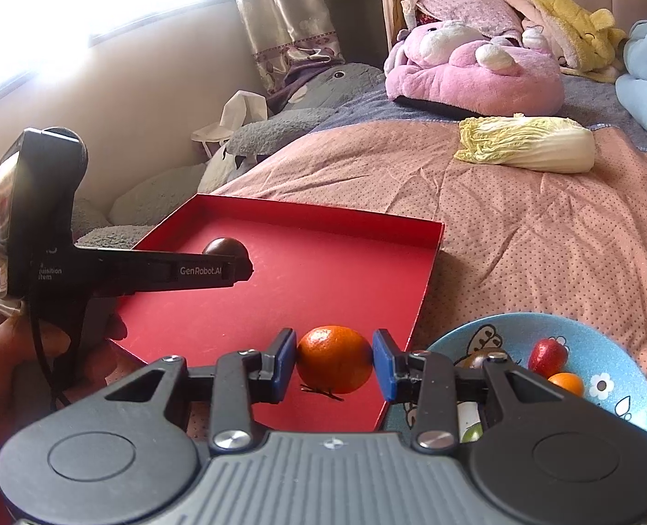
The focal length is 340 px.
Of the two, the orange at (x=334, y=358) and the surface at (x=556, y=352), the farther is the surface at (x=556, y=352).
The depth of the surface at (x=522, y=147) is 38.9 cm.
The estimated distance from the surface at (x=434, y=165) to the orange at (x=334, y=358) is 39.4 cm.
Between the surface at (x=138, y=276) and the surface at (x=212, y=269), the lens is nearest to the surface at (x=138, y=276).
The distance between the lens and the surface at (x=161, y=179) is 110.5 cm.
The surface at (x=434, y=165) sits 44.9 cm from the camera.
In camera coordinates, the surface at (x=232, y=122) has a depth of 118.9 cm.
